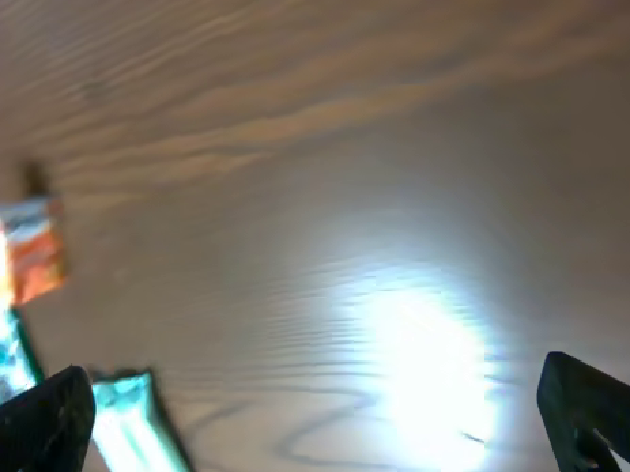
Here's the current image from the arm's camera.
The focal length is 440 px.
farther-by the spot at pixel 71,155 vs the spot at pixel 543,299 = 7.8cm
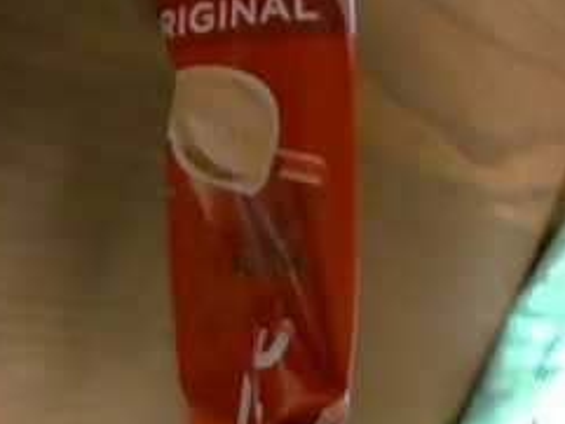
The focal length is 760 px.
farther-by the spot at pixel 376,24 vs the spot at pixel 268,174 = 11.9cm
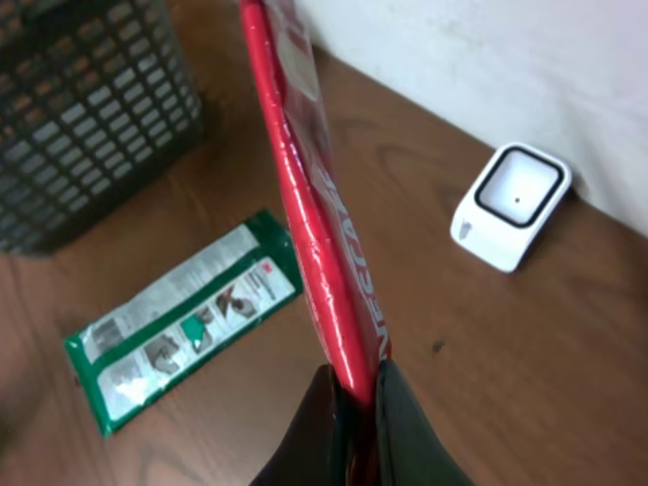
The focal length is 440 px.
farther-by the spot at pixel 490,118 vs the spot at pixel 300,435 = 50.2cm
